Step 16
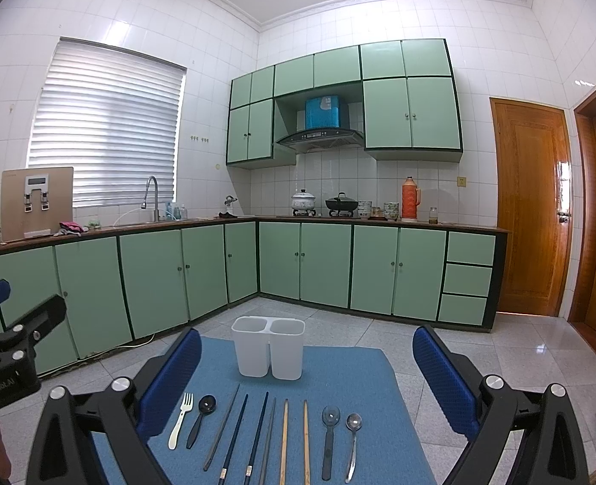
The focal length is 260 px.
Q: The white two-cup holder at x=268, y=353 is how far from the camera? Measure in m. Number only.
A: 0.525
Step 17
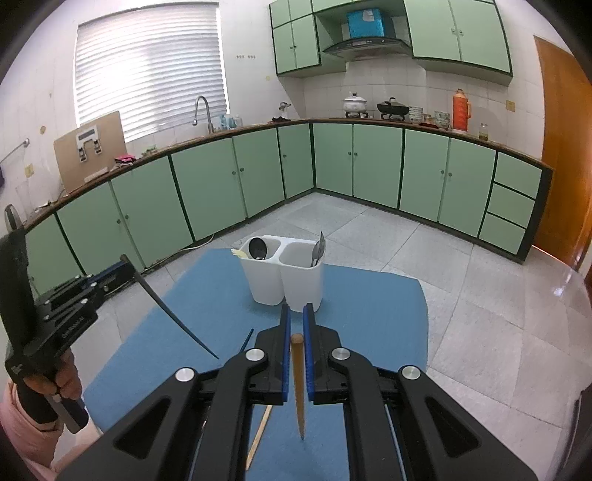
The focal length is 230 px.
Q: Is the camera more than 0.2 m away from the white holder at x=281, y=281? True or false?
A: true
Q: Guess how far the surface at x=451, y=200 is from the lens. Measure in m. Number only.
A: 1.379
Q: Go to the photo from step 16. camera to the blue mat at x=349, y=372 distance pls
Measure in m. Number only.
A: 0.548
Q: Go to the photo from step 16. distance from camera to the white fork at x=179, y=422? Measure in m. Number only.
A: 0.358
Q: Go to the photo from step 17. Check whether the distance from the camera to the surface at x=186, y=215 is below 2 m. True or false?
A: true
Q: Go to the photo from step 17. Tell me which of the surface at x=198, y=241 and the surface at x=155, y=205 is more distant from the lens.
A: surface at x=198, y=241
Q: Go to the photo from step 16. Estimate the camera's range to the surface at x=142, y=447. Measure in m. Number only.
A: 0.042
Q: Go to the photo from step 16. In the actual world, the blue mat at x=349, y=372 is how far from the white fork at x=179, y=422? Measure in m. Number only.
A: 0.388
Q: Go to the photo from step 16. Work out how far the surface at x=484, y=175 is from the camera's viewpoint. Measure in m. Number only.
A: 1.869
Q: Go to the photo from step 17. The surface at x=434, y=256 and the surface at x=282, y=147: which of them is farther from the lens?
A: surface at x=282, y=147
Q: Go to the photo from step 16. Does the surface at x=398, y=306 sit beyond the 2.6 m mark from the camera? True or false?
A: false
